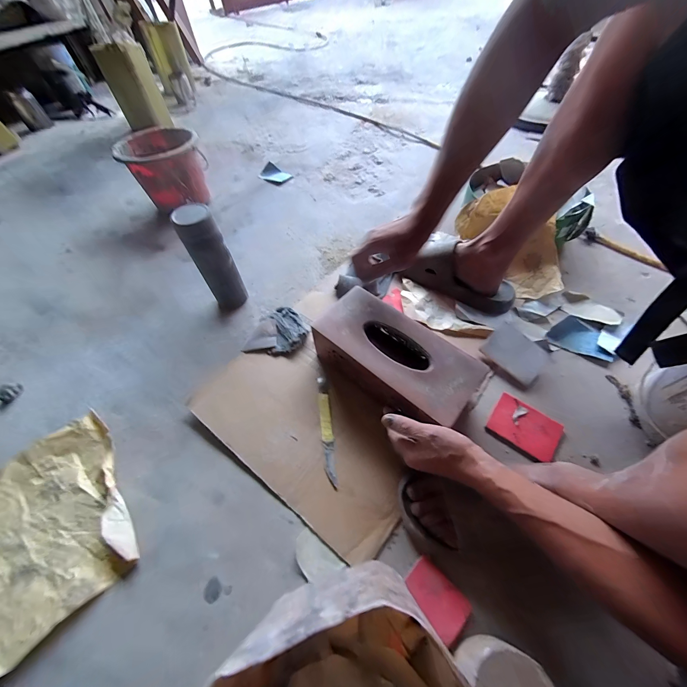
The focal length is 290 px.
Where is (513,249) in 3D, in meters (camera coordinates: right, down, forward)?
(0.310, -0.171, 0.527)

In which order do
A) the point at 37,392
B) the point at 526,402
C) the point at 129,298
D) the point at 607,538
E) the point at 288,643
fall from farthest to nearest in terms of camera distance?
the point at 129,298 → the point at 37,392 → the point at 526,402 → the point at 607,538 → the point at 288,643

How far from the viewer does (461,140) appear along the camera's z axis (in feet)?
1.18

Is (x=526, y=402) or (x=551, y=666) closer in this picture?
(x=551, y=666)

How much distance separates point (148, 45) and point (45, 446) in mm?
1751

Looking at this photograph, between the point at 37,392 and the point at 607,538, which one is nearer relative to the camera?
the point at 607,538

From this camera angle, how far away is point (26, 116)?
47.71 inches

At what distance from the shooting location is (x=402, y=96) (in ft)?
4.43

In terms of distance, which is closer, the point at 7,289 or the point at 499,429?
the point at 499,429

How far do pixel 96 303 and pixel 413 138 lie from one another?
3.797 feet

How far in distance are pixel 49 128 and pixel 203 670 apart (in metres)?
1.94

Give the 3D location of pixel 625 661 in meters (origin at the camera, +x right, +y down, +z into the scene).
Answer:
(0.323, 0.364, 0.330)

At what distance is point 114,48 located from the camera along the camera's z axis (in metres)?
1.02

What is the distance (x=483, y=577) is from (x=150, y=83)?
1.83 meters

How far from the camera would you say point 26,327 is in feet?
2.04

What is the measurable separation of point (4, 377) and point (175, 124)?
1347 mm

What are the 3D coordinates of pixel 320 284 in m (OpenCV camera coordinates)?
(-0.053, -0.137, 0.667)

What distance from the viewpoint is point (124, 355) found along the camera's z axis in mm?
574

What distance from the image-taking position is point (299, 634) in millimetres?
206

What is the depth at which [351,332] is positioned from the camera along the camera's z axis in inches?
18.59

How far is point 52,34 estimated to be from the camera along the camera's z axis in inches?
46.56

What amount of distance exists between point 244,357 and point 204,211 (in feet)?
0.87

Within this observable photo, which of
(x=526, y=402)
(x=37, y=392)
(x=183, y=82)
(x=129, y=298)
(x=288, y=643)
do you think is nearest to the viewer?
(x=288, y=643)
